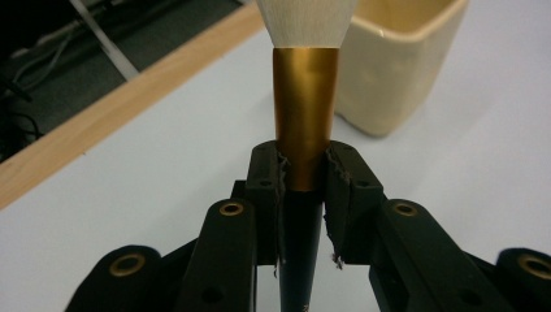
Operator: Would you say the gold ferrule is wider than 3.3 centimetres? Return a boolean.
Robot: False
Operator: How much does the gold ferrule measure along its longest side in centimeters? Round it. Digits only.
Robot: 4
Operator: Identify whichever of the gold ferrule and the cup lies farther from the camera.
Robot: cup
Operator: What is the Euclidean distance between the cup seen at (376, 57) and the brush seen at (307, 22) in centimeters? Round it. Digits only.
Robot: 14
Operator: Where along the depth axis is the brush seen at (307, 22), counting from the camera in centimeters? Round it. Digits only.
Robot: 7
